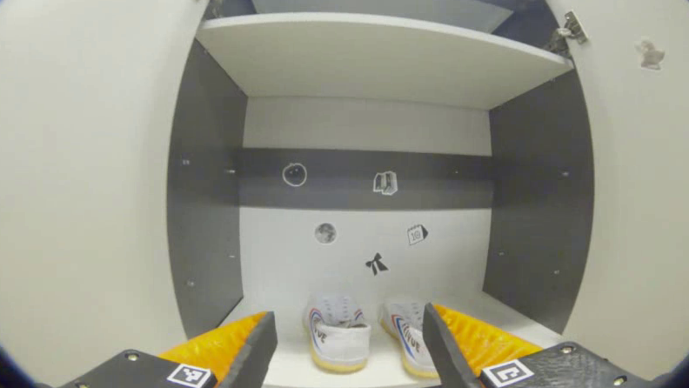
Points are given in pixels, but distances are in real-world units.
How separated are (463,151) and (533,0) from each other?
380 mm

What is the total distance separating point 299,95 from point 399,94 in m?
0.198

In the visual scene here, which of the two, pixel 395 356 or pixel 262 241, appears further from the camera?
pixel 262 241

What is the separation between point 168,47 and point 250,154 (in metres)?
0.340

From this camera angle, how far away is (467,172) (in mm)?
520

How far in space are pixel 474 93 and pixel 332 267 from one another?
0.461 m

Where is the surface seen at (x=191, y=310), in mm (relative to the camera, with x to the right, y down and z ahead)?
(-198, 176, 295)

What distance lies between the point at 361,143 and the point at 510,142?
295mm

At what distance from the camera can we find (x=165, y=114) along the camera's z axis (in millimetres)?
218

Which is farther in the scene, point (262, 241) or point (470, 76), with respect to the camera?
point (262, 241)

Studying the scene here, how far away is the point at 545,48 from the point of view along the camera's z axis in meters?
0.300

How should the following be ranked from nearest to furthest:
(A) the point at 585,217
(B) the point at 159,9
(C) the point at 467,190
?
(B) the point at 159,9
(A) the point at 585,217
(C) the point at 467,190

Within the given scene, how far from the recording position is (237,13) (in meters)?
0.323

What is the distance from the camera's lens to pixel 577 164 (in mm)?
289

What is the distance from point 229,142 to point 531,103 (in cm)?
54.1

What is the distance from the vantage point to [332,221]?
1.703 feet

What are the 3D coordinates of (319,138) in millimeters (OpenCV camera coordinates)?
(-48, -120, 523)

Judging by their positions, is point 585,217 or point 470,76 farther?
point 470,76

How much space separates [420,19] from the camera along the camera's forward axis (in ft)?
1.405

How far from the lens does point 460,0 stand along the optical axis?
339 millimetres

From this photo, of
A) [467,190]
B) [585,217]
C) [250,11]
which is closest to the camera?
[585,217]

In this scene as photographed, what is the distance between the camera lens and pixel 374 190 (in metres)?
0.520

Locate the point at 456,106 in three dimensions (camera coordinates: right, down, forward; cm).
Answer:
(23.6, -20.6, 52.4)
